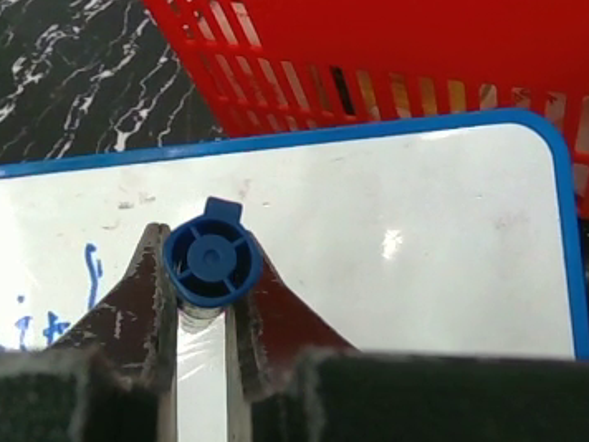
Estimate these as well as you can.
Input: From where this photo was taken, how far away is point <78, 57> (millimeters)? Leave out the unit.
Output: 606
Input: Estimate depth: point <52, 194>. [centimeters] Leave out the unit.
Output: 26.3
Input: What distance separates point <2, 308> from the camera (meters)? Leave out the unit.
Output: 0.269
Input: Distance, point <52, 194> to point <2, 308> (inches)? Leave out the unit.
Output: 2.1
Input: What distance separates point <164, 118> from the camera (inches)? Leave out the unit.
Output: 20.5
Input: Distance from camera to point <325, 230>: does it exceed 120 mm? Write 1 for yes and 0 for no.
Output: 1
